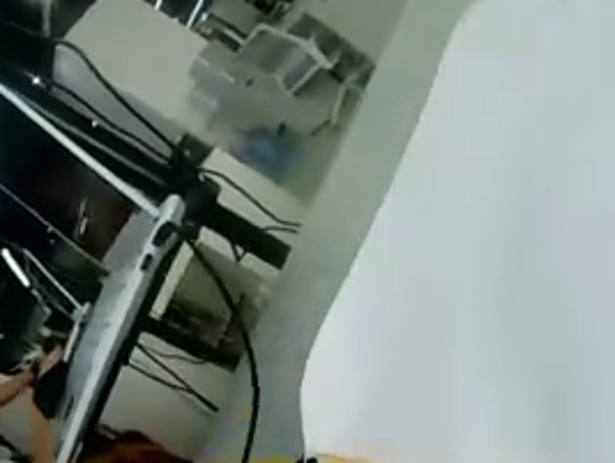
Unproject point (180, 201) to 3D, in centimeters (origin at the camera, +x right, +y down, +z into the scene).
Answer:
(-11.1, -2.7, 41.9)

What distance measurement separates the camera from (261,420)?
0.345 meters

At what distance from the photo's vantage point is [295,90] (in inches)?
130.27

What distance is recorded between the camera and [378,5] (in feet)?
7.790

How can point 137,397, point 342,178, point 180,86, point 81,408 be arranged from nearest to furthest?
point 81,408 < point 342,178 < point 137,397 < point 180,86

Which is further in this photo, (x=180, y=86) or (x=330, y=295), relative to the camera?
(x=180, y=86)

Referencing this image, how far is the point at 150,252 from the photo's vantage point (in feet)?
1.267

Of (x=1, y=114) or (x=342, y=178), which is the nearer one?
(x=1, y=114)

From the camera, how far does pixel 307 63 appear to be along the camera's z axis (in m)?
3.002

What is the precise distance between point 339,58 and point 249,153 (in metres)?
1.297

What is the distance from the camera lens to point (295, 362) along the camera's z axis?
35.2 centimetres

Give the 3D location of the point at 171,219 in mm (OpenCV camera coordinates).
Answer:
(-114, -10, 400)

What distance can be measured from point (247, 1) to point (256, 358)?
4.665 metres

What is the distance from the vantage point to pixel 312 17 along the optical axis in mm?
2766

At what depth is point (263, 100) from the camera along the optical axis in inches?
140.59

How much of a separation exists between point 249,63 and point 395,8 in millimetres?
1279

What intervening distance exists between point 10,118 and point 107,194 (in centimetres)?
12.4

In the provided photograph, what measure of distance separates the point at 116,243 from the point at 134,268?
0.520 feet

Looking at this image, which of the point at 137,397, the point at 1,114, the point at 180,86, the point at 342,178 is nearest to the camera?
the point at 1,114

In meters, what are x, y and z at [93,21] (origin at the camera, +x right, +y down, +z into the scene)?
(-2.054, -2.055, 4.084)

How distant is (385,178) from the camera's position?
15.85 inches

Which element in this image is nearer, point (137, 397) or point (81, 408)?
point (81, 408)

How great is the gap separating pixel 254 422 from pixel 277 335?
3.46 inches
